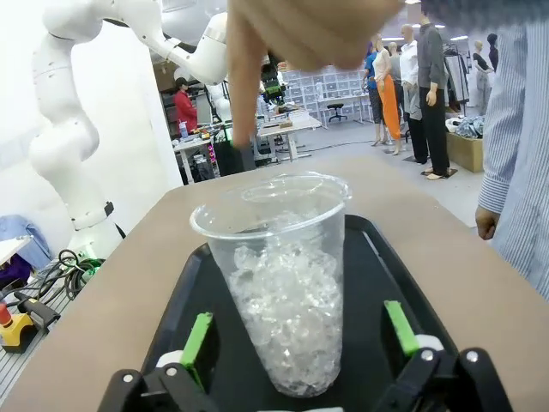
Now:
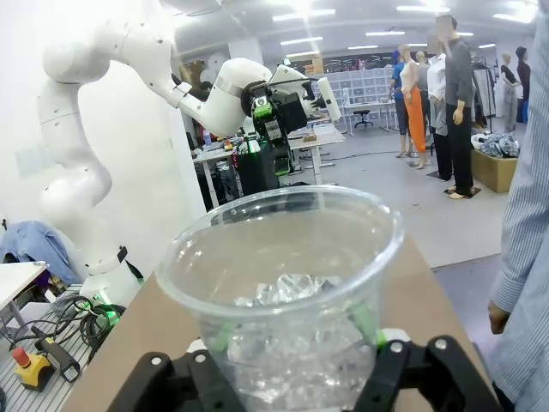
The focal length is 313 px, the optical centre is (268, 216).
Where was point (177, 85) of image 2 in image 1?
[167, 39]
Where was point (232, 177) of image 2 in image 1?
[210, 169]
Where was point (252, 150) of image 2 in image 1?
[229, 138]
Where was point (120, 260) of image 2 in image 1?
[107, 214]
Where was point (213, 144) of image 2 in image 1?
[189, 137]
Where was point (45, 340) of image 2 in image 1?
[29, 300]
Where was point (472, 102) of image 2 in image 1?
[445, 86]
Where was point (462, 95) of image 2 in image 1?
[435, 78]
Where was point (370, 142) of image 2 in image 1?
[345, 134]
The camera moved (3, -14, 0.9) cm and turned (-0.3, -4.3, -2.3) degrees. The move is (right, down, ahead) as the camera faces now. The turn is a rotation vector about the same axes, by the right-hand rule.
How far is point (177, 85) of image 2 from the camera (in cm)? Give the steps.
In image 1: (167, 39)
Lens distortion: too large to triangulate
Estimated depth ~ 64.7 cm
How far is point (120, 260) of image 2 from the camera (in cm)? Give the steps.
In image 1: (107, 214)
Lens distortion: too large to triangulate
Estimated depth ~ 76.1 cm
